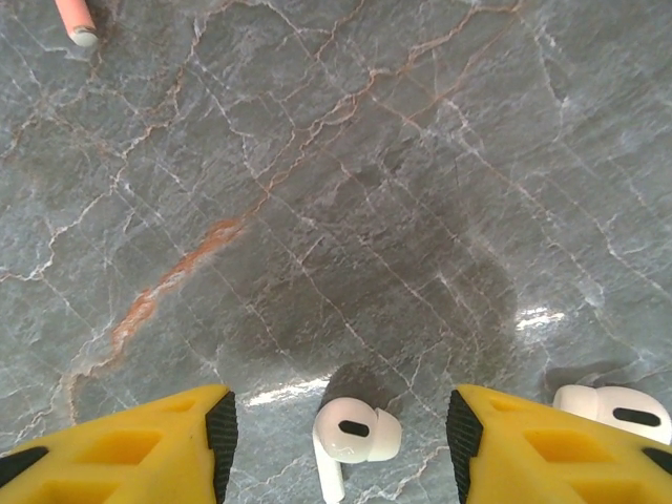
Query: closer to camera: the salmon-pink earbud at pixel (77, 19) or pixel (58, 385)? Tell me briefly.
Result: It looks like the salmon-pink earbud at pixel (77, 19) is nearer.
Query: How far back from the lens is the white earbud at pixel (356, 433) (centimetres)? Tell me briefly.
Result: The depth is 9.9 centimeters.
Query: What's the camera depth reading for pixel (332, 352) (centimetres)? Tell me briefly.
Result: 10.9 centimeters from the camera.
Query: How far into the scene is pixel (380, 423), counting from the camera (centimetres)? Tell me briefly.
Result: Depth: 10.3 centimeters.
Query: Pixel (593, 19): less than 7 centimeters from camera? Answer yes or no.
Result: no
